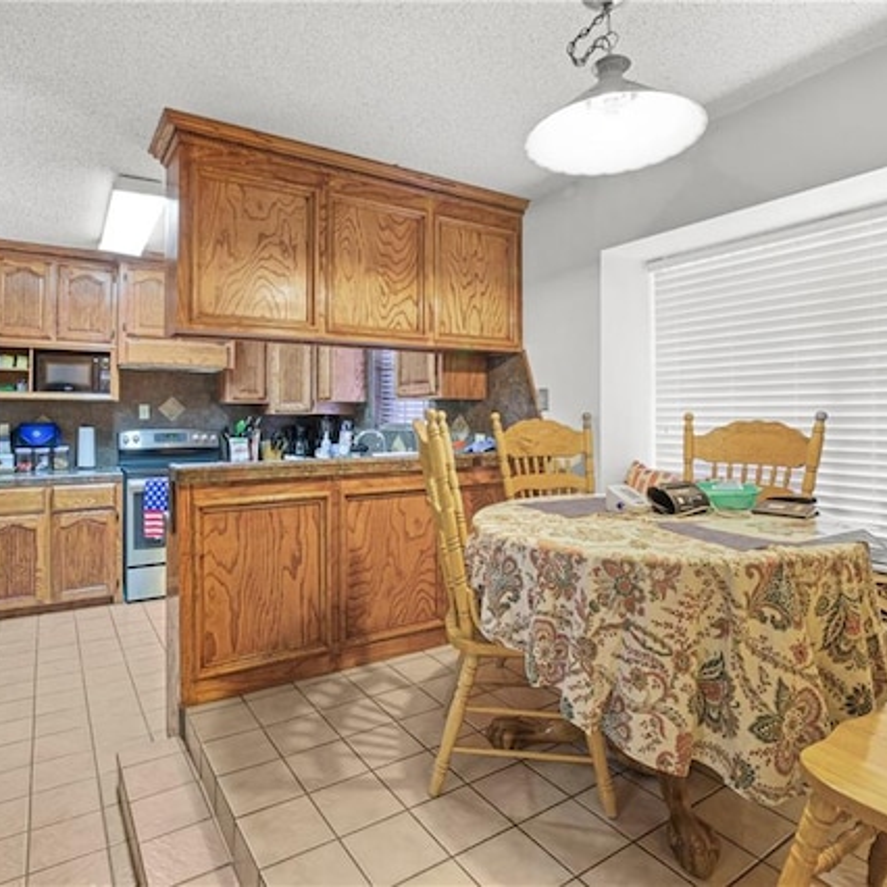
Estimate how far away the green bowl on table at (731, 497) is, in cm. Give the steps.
Endpoints: (697, 486), (759, 489)
True span ≈ 18.7 cm
Span in the image = √((759 − 697)² + (489 − 486)²) = 62 px
Focal length ≈ 600 px
Distance = focal length × true span / span in the image = 600 × 18.7 / 62 = 181.0 cm
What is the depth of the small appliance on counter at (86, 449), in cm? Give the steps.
Endpoints: (86, 425), (86, 468)
True span ≈ 31.3 cm
Span in the image = 468 − 425 = 43 px
Distance = focal length × true span / span in the image = 600 × 31.3 / 43 = 436.7 cm
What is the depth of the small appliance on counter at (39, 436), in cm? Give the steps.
Endpoints: (12, 434), (61, 434)
True span ≈ 34.6 cm
Span in the image = 61 − 12 = 49 px
Distance = focal length × true span / span in the image = 600 × 34.6 / 49 = 423.7 cm
